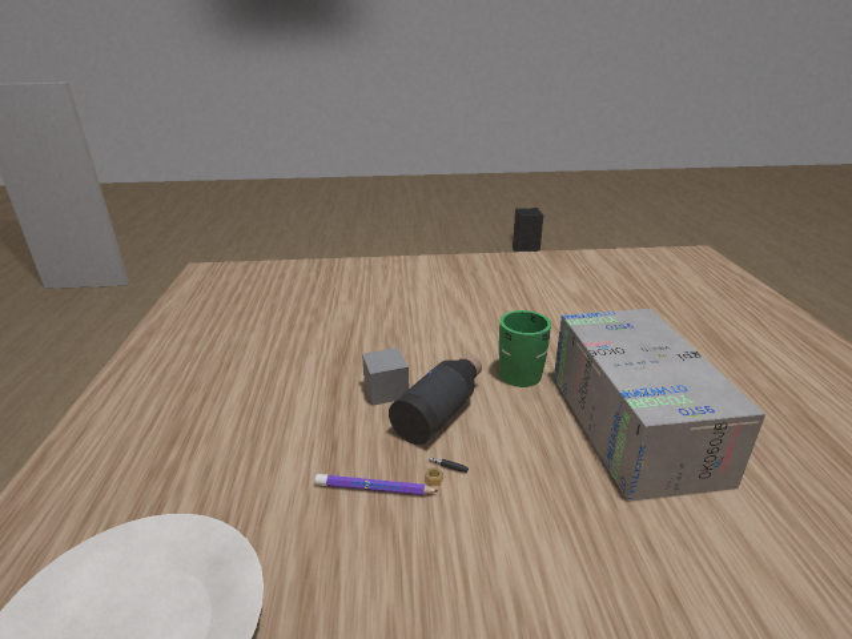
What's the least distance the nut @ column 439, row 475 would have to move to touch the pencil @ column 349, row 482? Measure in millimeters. 6
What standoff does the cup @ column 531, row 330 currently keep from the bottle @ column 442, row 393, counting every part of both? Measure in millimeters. 28
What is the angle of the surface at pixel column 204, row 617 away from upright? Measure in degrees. 89
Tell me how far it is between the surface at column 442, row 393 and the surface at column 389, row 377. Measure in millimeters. 78
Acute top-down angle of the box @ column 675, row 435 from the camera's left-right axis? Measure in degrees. 82
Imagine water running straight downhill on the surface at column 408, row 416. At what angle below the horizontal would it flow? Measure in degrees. 90
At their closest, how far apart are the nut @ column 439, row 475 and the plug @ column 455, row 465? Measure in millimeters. 9
